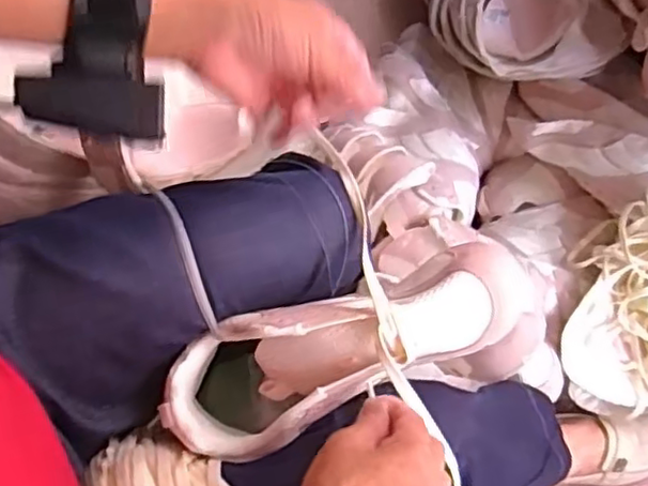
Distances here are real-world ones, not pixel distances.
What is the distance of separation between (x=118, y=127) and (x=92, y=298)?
5.23 inches

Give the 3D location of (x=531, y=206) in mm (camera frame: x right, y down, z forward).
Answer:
(240, -43, 791)

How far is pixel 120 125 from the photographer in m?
0.344

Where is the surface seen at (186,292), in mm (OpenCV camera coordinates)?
(-89, 32, 442)

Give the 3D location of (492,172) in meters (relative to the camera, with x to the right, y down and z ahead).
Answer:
(0.208, -0.087, 0.847)

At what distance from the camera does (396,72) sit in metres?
0.804

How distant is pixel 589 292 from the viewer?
73.3cm

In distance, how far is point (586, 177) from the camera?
0.747 metres

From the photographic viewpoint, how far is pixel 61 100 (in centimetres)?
33.2

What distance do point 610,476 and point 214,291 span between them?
1.914ft

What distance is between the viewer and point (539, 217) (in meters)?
0.782

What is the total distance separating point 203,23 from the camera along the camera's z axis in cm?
33.6

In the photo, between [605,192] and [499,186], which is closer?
[605,192]

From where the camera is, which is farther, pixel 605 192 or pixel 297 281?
pixel 605 192

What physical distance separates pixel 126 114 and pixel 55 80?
3.6 centimetres

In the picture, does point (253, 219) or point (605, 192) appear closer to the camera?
point (253, 219)

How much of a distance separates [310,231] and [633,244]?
435 millimetres

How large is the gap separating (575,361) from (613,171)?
206 millimetres

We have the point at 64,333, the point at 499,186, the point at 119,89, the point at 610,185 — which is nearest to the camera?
the point at 119,89

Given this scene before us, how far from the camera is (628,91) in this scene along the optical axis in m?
0.811

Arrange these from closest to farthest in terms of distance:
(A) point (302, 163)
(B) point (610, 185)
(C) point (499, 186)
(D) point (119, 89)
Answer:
(D) point (119, 89), (A) point (302, 163), (B) point (610, 185), (C) point (499, 186)

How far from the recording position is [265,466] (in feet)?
1.465

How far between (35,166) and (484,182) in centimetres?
51.7
